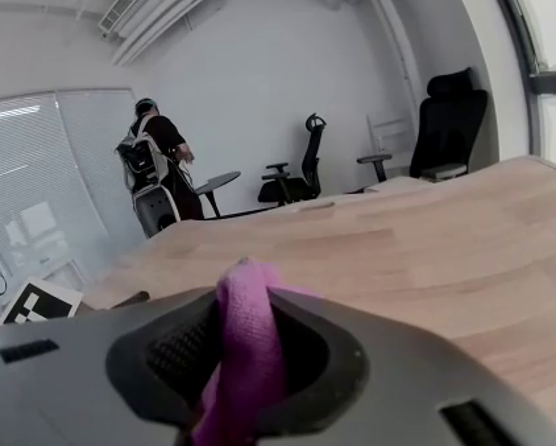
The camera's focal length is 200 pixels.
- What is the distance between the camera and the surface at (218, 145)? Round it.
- Around 2.3 m.
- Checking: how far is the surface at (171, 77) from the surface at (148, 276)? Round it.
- approx 2.7 m
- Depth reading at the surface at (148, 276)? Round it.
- Maybe 0.5 m.
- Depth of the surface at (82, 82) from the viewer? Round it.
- Roughly 1.3 m.
